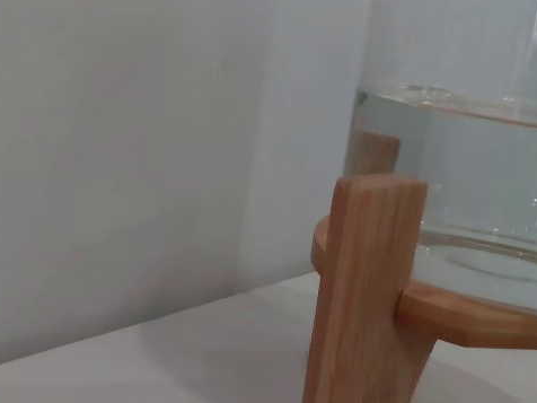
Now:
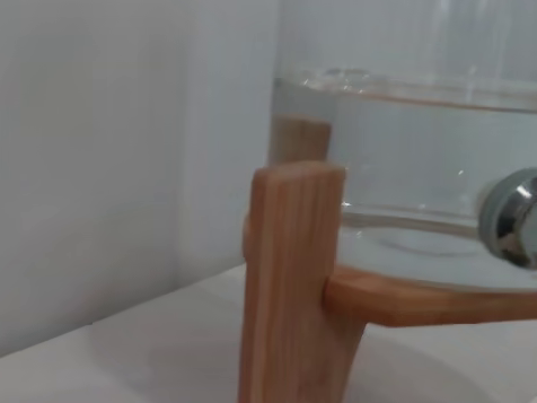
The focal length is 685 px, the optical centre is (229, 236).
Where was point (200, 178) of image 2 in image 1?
[264, 187]
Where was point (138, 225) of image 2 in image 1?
[201, 228]
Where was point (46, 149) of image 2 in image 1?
[122, 148]
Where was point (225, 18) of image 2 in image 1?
[302, 30]
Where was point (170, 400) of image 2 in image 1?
[225, 402]
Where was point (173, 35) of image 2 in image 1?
[251, 44]
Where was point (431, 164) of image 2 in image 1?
[517, 184]
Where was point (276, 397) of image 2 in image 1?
out of view
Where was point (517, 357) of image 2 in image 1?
out of view
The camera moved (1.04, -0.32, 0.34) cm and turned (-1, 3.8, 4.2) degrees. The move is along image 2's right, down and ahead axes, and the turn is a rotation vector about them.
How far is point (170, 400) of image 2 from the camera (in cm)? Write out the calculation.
In image 1: (225, 402)
Lens distortion: small
With the camera's turn undone = (225, 402) rotated by (1, -3.8, -4.2) degrees = (191, 391)
Disparity in x = 191 - 170 = 21 px
Pixels from centre = 191 - 229 = -38 px
Depth = (focal length · move right - pixels from centre · move ahead) / disparity = (685 · 1.04 - (-38) · 0.34) / 21 = (712.4 - (-12.92)) / 21 = 725.32 / 21 = 34.5 cm
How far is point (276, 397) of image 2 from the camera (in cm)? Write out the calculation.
In image 1: out of view, so can't triangulate
Depth ≈ 23.7 cm
